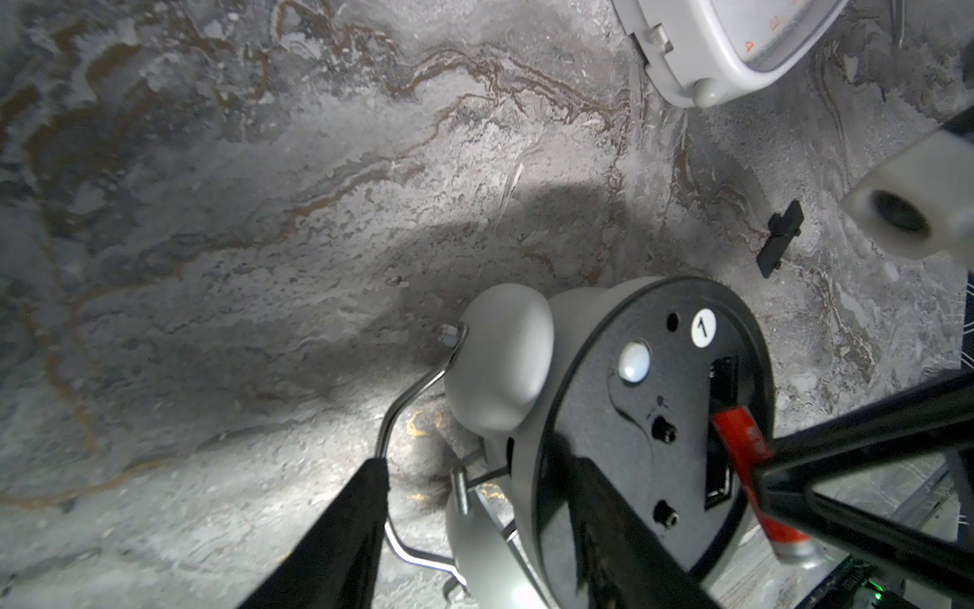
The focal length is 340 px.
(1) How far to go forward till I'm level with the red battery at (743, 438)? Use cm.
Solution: approximately 2.6 centimeters
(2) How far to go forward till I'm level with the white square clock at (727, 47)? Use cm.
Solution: approximately 9.9 centimeters
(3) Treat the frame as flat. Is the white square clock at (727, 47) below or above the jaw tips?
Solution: above
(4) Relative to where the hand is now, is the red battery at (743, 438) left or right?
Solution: right
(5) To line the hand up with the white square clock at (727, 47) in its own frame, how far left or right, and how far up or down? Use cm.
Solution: 9.8 centimeters to the right, 10.7 centimeters up
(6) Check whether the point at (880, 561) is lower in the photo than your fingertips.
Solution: yes
